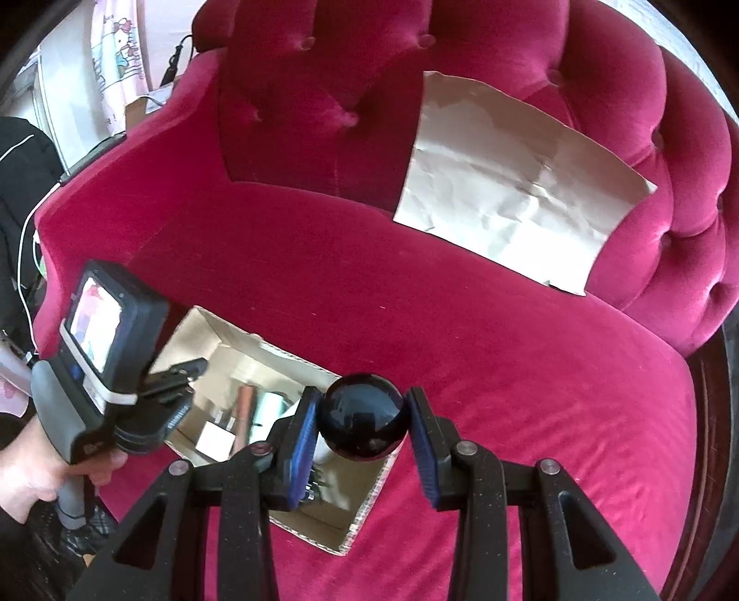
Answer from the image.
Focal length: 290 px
Which has the larger distance to the camera, the surface at (460,371) or the surface at (137,452)? the surface at (460,371)
I need to know: is the surface at (362,90) nearer the camera than the surface at (244,343) is? no
Camera-wise, the surface at (347,333) or the surface at (265,498), which is closer? the surface at (265,498)
What depth would a depth sensor at the camera report for the surface at (276,90)? 35 centimetres
What distance is there between the surface at (265,498) and the surface at (137,452)? 15 centimetres
what's the real distance the surface at (362,90) to the surface at (460,371) 40 centimetres
If you measured straight from the surface at (276,90) to the surface at (244,343) with a ruler, what would you get? 42 centimetres
